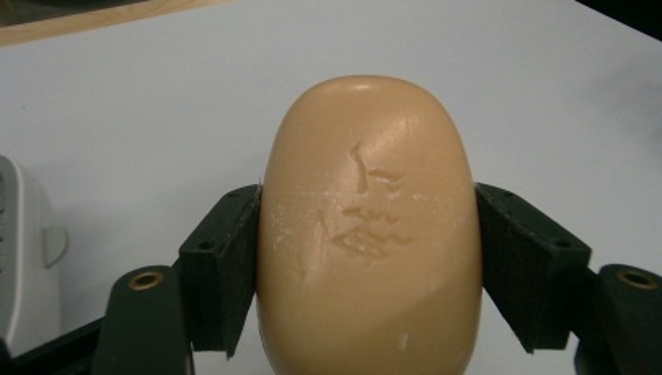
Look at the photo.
**Question:** Give me the range from the camera to the point at (452, 261).
**Answer:** around 0.08m

**Question:** How far is the soap at (369, 233) from me, looking through this camera?
**Answer:** around 0.08m

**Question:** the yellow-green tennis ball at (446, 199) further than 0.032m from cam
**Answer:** There isn't a yellow-green tennis ball in this view.

**Question:** Measured from the camera, is the point at (579, 41) farther than the point at (137, 95)?
**Answer:** yes

